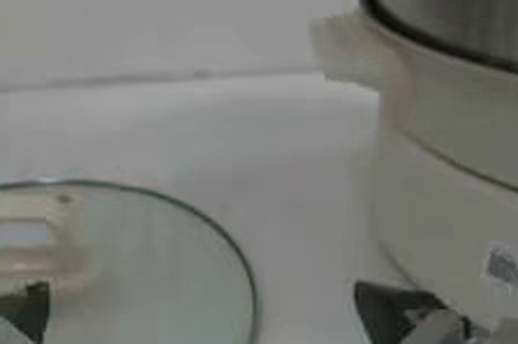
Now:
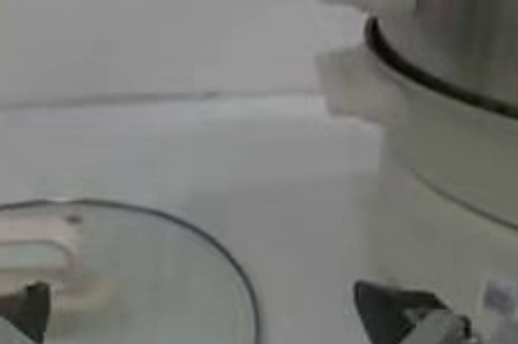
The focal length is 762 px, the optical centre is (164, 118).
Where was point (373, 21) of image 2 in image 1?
out of view
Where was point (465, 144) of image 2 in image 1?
[467, 105]
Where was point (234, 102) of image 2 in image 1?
[225, 81]
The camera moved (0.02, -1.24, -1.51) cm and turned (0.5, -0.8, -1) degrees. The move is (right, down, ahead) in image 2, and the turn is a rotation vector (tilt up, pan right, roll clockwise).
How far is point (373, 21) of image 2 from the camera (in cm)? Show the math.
Same point in image 1: out of view, so can't triangulate
Depth ≈ 42.8 cm
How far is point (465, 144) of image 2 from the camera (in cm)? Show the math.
Same point in image 1: (467, 105)
Lens distortion: small
Corrected for the turn = (467, 105) rotated by (-0.5, 0.8, 1) degrees = (479, 117)
Parallax in y = 117 − 144 = -27 px
Pixels from centre = 117 − 118 = -1 px
Depth = (focal length × move down − pixels from centre × move ahead) / parallax = (762 × (-1.24) − (-1) × (-1.51)) / (-27) = (-944.88 − 1.51) / (-27) = -946.39 / (-27) = 35.1 cm
